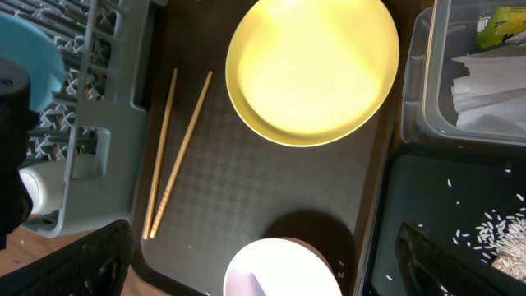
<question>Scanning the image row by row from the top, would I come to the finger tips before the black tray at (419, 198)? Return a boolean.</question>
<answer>False.</answer>
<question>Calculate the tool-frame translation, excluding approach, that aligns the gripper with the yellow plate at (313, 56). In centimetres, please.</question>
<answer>You'd move 5.8 cm right and 3.9 cm up.</answer>
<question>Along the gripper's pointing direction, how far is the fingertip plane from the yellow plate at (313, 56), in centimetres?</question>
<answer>That'd be 24.4 cm.</answer>
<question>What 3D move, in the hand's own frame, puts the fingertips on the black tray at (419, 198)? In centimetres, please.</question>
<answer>You'd move 15.3 cm right, 8.1 cm down and 14.2 cm forward.</answer>
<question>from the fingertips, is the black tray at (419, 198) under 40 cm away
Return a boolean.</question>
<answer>True</answer>
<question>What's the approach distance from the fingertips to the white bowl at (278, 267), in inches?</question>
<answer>Something like 5.6 in.</answer>
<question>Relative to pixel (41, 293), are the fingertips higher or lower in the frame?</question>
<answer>In the frame, the fingertips appear higher than pixel (41, 293).</answer>
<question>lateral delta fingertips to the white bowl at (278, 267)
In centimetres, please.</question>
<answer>From here, 1.9 cm right.</answer>
